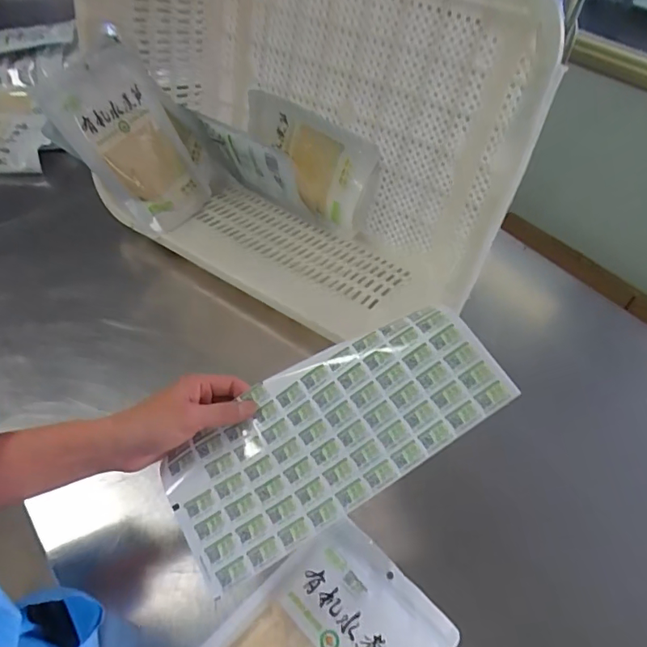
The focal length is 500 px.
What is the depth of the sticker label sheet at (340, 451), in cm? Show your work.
Edge pixels: (183, 533), (475, 335)
Actual span ≈ 30.4 cm
Span in pixels = √((475 - 183)² + (533 - 335)²) = 353 px
Depth = focal length × actual span / span in pixels = 500 × 30.4 / 353 = 43.1 cm
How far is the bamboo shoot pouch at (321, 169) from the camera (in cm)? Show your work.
Edge pixels: (248, 123), (376, 189)
Actual span ≈ 24.1 cm
Span in pixels = √((376 - 248)² + (189 - 123)²) = 144 px
Depth = focal length × actual span / span in pixels = 500 × 24.1 / 144 = 83.7 cm
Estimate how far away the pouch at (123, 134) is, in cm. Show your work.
Edge pixels: (74, 61), (186, 221)
Actual span ≈ 30.1 cm
Span in pixels = √((186 - 74)² + (221 - 61)²) = 195 px
Depth = focal length × actual span / span in pixels = 500 × 30.1 / 195 = 77.2 cm
